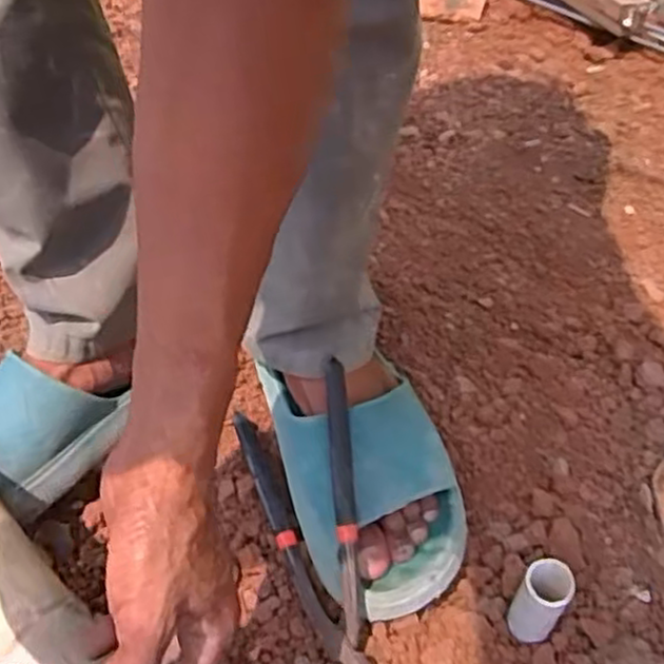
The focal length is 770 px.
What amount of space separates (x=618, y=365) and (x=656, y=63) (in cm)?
57.2

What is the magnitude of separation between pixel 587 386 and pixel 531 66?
1.853 feet

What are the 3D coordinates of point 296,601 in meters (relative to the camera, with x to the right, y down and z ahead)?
(-0.026, 0.198, 0.562)

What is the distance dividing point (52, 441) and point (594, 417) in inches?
17.97

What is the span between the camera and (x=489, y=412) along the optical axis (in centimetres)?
66.9

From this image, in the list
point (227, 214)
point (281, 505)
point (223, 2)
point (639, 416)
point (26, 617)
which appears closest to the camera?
point (223, 2)

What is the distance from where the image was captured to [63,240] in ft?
1.836

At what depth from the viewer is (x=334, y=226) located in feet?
1.604

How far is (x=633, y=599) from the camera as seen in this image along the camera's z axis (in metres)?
0.571

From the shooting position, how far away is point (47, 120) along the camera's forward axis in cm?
51.2

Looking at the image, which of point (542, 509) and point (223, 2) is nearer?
point (223, 2)

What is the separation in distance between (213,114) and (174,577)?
198 millimetres

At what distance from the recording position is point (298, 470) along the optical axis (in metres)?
0.597

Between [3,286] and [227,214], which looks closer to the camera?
[227,214]

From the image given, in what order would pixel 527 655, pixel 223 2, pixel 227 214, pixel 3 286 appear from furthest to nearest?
pixel 3 286, pixel 527 655, pixel 227 214, pixel 223 2

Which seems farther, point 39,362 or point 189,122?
point 39,362

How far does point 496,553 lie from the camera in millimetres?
592

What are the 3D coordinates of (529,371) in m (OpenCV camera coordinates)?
(0.183, 0.037, 0.703)

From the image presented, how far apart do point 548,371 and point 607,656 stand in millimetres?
257

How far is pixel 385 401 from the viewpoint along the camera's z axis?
0.587m

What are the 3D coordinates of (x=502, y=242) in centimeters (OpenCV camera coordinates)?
(18.2, -9.4, 81.4)

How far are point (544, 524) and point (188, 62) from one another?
460mm

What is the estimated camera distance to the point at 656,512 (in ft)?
2.033
